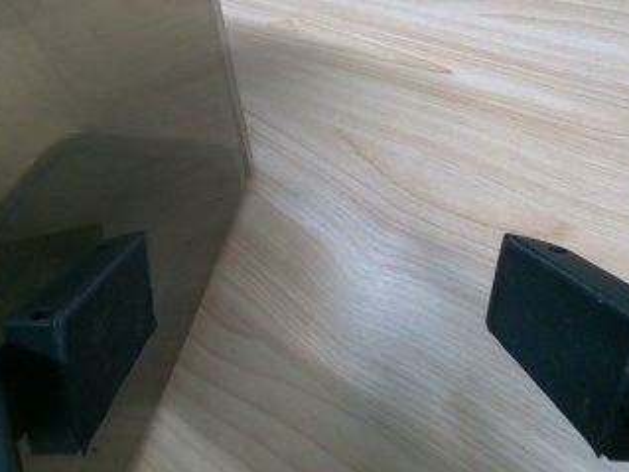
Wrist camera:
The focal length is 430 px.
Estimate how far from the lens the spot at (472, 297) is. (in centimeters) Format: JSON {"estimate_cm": 14.7}
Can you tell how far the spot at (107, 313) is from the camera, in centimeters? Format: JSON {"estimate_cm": 7.5}
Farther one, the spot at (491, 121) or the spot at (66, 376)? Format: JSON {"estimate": "spot at (491, 121)"}
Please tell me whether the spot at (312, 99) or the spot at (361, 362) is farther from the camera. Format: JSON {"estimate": "spot at (312, 99)"}
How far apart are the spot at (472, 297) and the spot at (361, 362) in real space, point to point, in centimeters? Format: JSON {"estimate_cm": 4.3}
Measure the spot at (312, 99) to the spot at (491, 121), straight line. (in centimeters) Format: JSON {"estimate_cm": 8.1}
